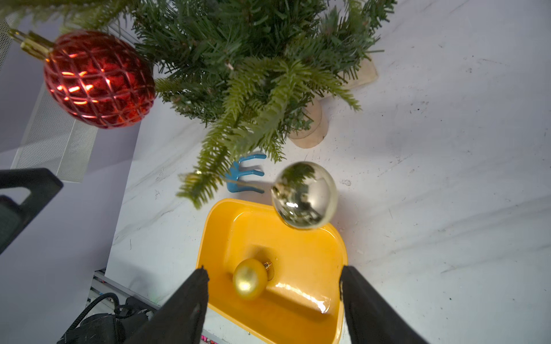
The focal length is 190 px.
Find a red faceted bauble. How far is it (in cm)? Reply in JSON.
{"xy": [98, 78], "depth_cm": 12.0}
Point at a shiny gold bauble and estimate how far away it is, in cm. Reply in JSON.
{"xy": [251, 274], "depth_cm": 32.4}
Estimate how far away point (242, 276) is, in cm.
32.5
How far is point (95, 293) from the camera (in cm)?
58.6
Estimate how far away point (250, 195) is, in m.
0.407
